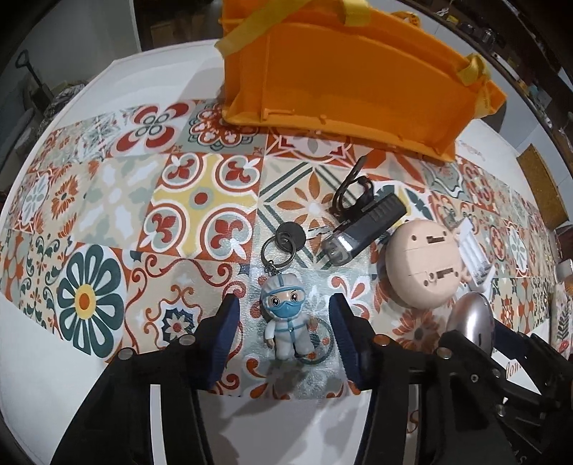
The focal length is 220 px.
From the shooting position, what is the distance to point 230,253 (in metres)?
0.153

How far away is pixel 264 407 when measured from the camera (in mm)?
117

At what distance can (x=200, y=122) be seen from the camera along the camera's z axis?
0.200m

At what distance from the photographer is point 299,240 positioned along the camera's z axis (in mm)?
158

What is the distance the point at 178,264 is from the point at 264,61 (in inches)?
6.70

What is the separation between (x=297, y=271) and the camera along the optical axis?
0.506ft

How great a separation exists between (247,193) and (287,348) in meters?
0.119

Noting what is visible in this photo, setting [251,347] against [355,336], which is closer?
[355,336]

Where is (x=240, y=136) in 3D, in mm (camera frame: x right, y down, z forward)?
(-43, -106, 197)

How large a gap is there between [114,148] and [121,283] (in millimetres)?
163

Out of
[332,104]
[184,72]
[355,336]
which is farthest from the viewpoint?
[184,72]

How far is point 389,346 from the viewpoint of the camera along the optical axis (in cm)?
7.1

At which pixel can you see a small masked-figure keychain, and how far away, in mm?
[287,322], 122 mm

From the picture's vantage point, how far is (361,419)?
0.117 m

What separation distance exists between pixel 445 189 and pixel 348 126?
14.3 centimetres

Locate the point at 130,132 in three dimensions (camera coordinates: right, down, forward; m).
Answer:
(-0.181, -0.131, 0.189)

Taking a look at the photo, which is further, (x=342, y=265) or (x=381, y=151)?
(x=381, y=151)

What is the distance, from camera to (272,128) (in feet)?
0.674
